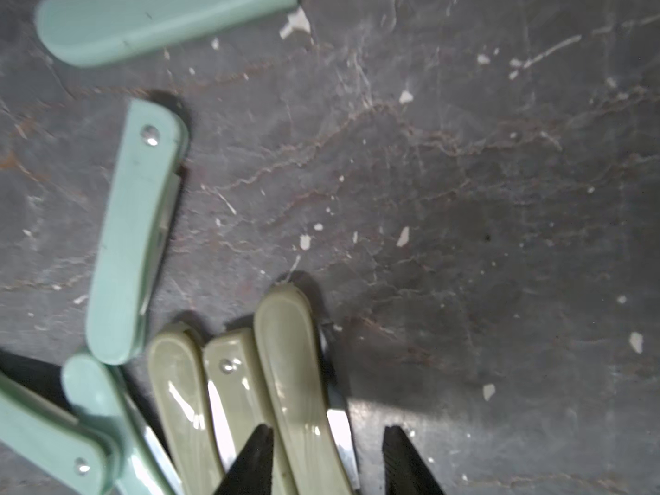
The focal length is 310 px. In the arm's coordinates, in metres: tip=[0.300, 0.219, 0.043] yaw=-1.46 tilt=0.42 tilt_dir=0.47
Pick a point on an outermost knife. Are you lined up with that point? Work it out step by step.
Outermost knife: pixel (293, 367)
Spot straight below the gripper: (344, 394)
Gap right in the image ≈ -0.018 m
Gap up in the image ≈ 0.013 m
Image right, in the arm's axes = (cos(yaw), sin(yaw)) = (cos(-1.46), sin(-1.46)) = (0.111, -0.994)
Image up, in the arm's axes = (-sin(yaw), cos(yaw)) = (0.994, 0.111)
Move = gap right × image right + gap up × image up = -0.018 × (0.111, -0.994) + 0.013 × (0.994, 0.111) = (0.011, 0.019) m
Goal = tip + move = (0.300, 0.219) + (0.011, 0.019) = (0.311, 0.238) m
Length of the move = √(0.011² + 0.019²) = 0.022 m
Lined up (within 0.02 m)? 0.022 ≥ 0.02, so no
